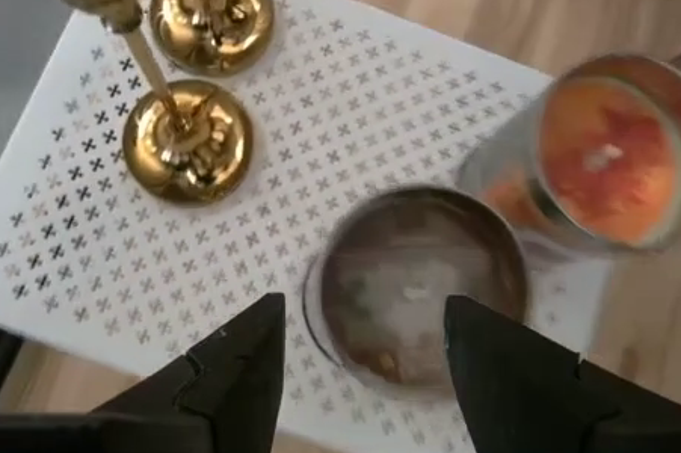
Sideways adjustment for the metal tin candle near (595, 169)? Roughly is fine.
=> 10 centimeters to the right
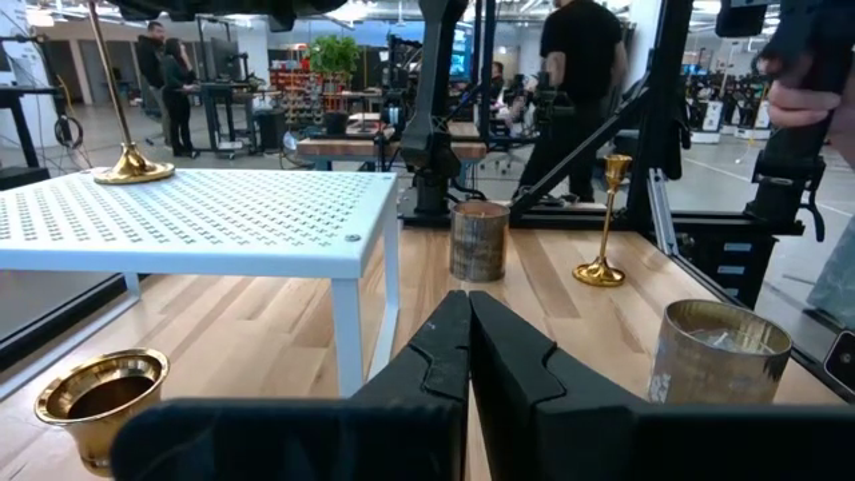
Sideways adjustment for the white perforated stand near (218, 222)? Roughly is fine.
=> 16 centimeters to the left
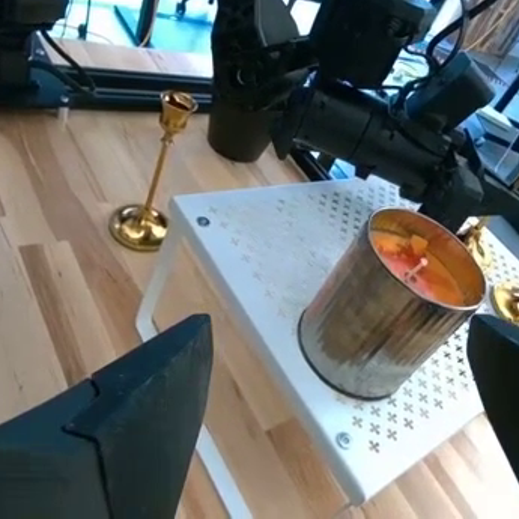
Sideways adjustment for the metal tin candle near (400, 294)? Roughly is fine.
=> 4 centimeters to the right
